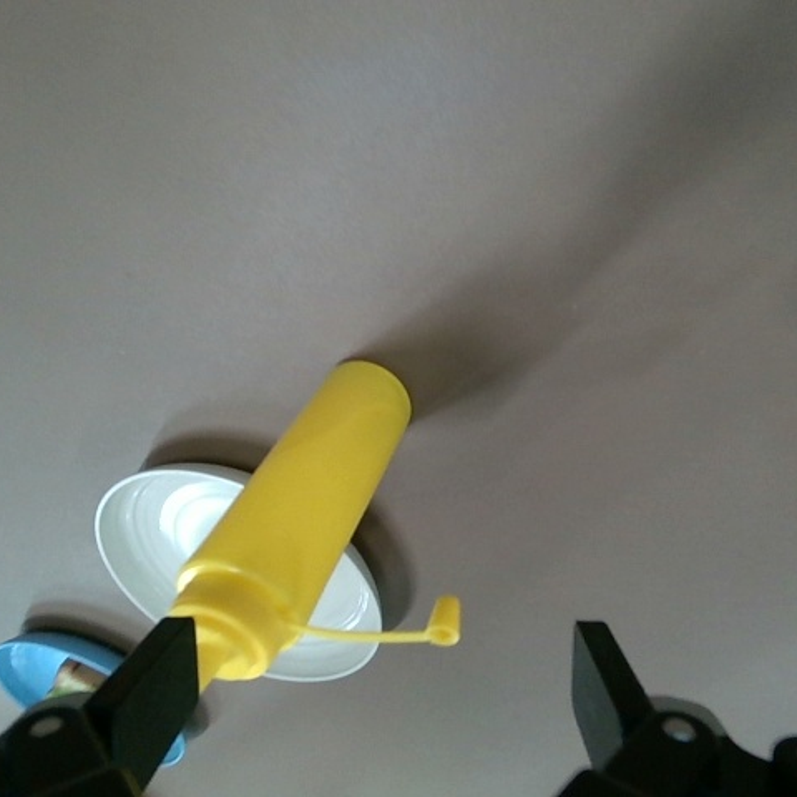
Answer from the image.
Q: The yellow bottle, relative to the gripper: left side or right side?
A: Left
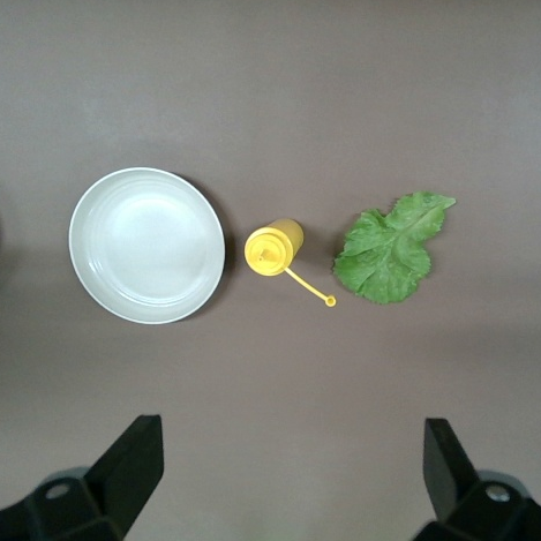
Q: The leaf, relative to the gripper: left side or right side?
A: Right
